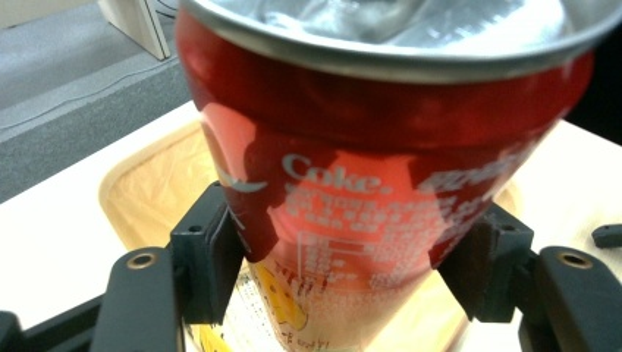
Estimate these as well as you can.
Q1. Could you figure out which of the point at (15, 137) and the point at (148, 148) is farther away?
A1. The point at (15, 137), by depth.

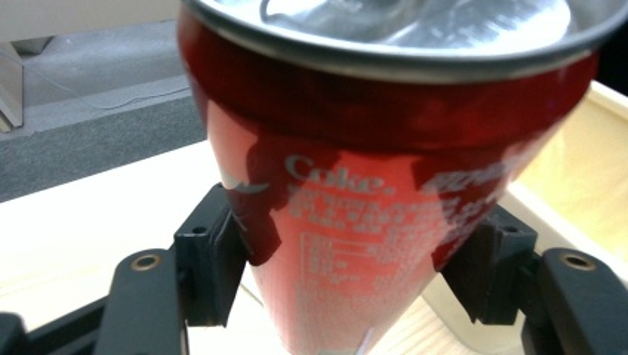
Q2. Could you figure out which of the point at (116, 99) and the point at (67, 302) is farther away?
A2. The point at (116, 99), by depth.

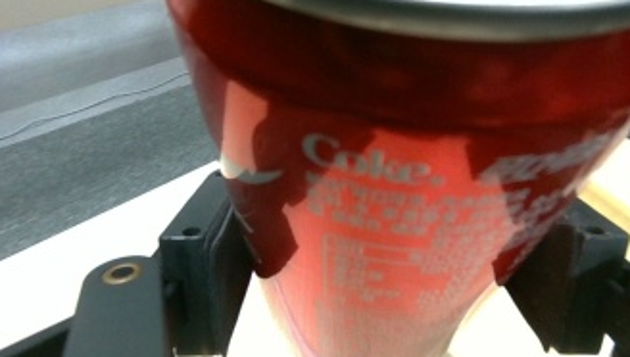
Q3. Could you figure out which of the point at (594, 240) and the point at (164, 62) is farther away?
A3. The point at (164, 62), by depth.

